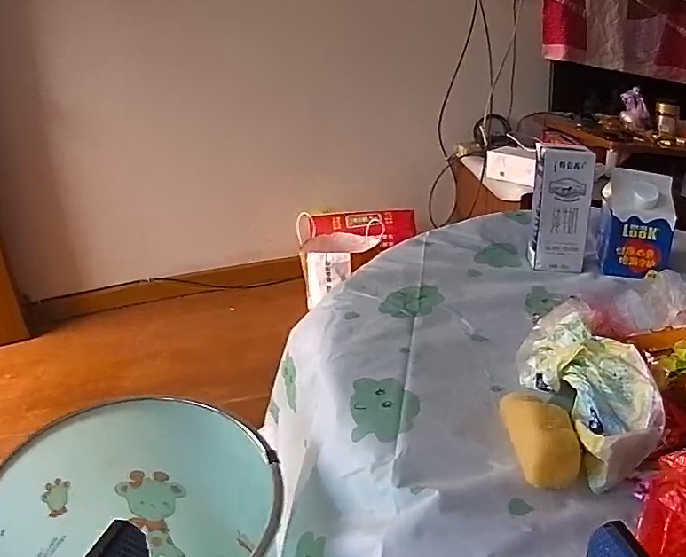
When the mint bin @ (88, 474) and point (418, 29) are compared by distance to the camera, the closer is the mint bin @ (88, 474).
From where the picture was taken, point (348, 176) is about 1.89 m away.
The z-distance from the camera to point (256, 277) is 1.95 m.
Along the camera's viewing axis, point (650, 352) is 0.35 m out.
